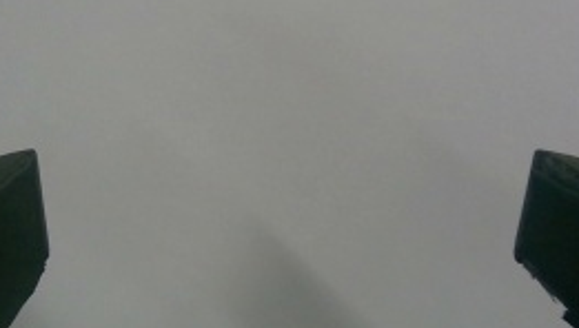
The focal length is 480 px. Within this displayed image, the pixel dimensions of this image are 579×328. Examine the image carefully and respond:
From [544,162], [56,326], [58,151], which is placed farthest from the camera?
[58,151]

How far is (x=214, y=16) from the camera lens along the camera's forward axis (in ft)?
0.678

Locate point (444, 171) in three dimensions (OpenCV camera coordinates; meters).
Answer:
(0.055, 0.003, 0.181)

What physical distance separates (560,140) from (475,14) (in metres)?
0.067

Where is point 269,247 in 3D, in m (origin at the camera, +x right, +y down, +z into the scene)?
(-0.007, 0.027, 0.161)

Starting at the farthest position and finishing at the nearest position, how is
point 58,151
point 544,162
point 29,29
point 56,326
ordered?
point 29,29, point 58,151, point 56,326, point 544,162

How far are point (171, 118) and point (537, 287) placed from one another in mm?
136

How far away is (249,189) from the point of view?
169 millimetres

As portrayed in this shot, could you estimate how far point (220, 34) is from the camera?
20.2 cm

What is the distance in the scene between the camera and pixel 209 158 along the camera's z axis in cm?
17.3

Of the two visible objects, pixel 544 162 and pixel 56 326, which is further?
pixel 56 326

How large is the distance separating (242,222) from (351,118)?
2.33 inches

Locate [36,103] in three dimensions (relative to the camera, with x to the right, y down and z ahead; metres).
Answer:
(-0.099, -0.024, 0.177)

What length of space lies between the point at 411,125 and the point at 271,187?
0.197 feet

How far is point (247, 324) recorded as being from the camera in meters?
0.149

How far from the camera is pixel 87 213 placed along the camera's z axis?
0.522 ft

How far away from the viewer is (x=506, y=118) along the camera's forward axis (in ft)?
0.639

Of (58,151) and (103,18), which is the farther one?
(103,18)

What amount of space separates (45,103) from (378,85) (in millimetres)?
132

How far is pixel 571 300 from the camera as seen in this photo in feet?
0.274

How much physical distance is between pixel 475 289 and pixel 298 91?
0.303 ft

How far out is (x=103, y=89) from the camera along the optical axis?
0.599 ft

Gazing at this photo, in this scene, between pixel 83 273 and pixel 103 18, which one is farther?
pixel 103 18
